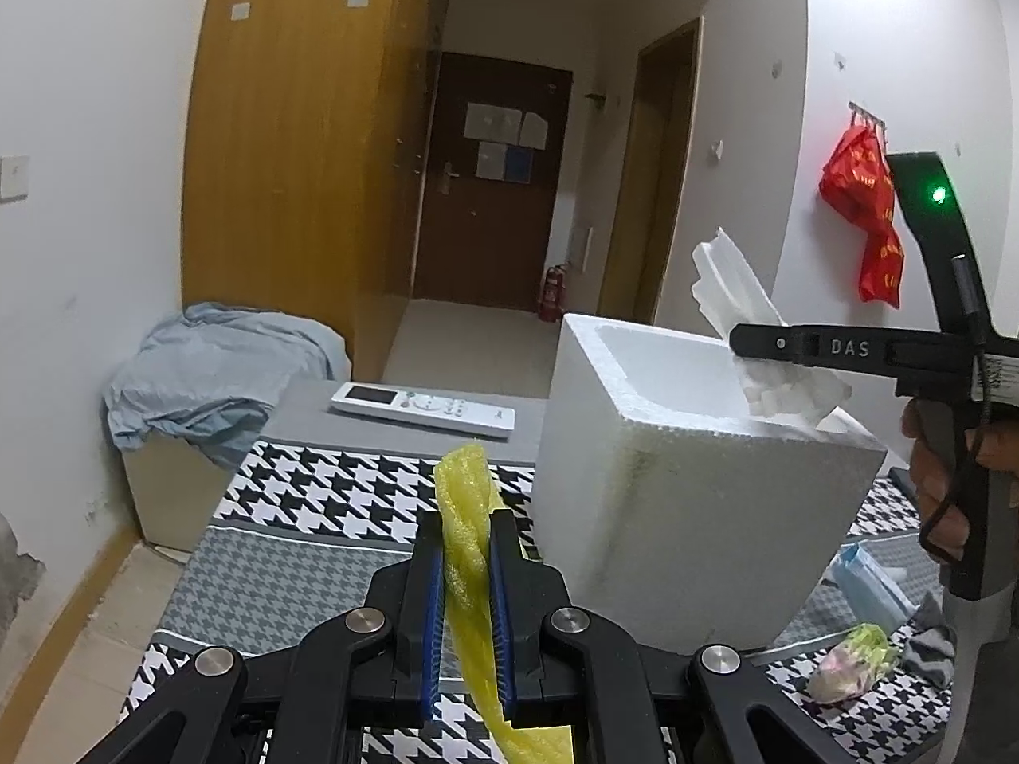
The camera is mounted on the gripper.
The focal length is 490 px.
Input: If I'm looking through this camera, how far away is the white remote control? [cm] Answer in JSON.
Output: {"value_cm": 50.5}
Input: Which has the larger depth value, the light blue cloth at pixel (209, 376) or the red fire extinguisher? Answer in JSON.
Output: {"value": "red fire extinguisher"}
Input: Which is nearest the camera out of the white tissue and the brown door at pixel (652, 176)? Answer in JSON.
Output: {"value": "white tissue"}
